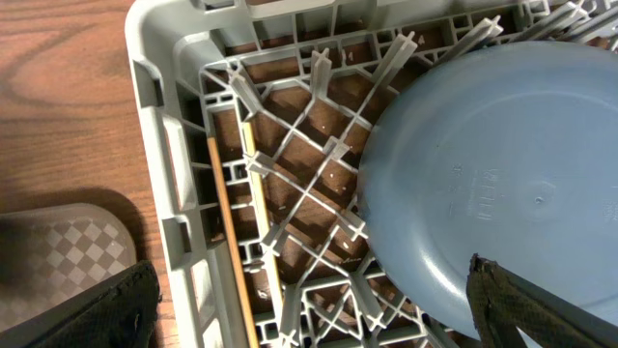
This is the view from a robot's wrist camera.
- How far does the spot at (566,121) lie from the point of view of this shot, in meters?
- About 0.164 meters.
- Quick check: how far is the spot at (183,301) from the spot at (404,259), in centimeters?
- Somewhere around 13.2 centimeters.
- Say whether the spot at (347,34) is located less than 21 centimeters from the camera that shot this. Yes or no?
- No
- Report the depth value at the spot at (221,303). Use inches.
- It's roughly 8.7 inches from the lens.
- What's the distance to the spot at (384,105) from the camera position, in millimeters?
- The spot at (384,105) sits about 271 millimeters away.
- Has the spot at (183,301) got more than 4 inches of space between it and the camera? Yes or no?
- Yes
